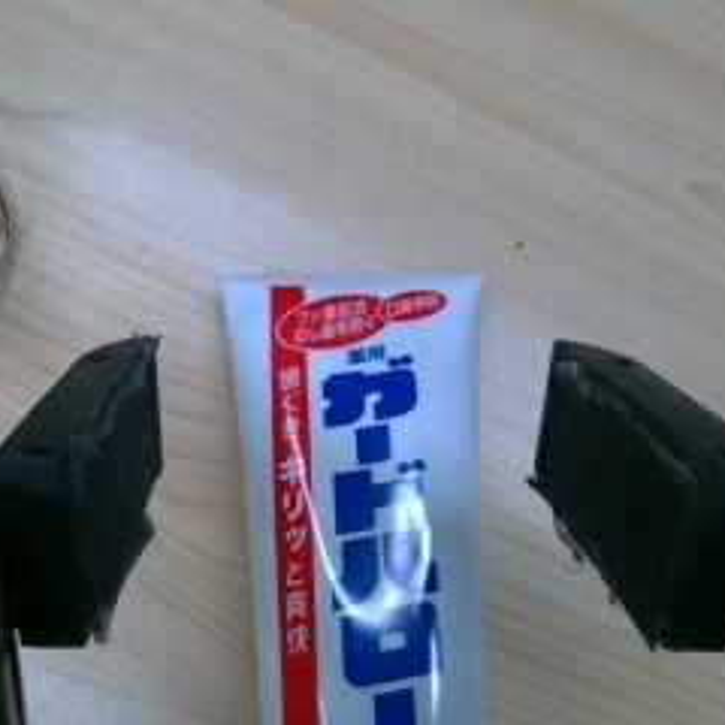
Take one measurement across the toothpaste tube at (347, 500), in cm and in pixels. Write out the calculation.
Real size ≈ 4.4 cm
Edge pixels: (247, 501), (474, 499)
Apparent size = sqrt((474 - 247)^2 + (501 - 499)^2) = 227 px
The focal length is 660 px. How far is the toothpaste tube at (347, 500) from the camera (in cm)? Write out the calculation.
Depth = focal length * real size / apparent size = 660 * 4.4 / 227 = 12.8 cm
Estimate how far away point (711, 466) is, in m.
0.067
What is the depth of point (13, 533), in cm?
6.8
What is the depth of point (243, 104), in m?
0.174
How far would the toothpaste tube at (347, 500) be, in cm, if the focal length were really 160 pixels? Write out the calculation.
Depth = focal length * real size / apparent size = 160 * 4.4 / 227 = 3.1 cm
